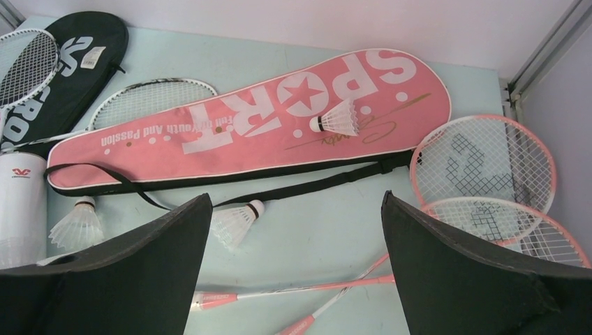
Which direction, right or left, is a sideways-moving arm going if it passes over the white-framed racket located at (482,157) before the white shuttlecock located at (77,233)?
left
Turn the photo upside down with a half-turn. Is the white-framed racket then to the right or left of the white shuttlecock?
left
